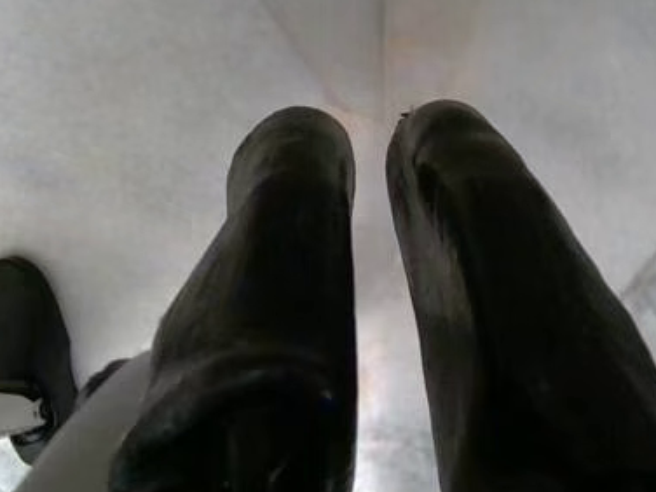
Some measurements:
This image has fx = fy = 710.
What distance is the spot at 82,149 from the camera at, in inches? Leave out the unit.

25.0

Camera distance of the spot at 54,358, in inches? Leave out the unit.

25.0

How far into the scene is the spot at 100,175, counting from the camera, in inches? Leave out the unit.

25.1

What's the camera depth reading for the spot at 152,44, in inches? Leave out the unit.

24.3

Estimate how far from the lens the spot at 51,375 is. Use inches. Leave out the unit.

24.7

Work out how far the spot at 82,149 is from the spot at 152,44. Use inches. Leave out the unit.

4.5

Please tell me the depth of the spot at 377,454 as seen from the camera. Use inches. Leave out the unit.

25.9

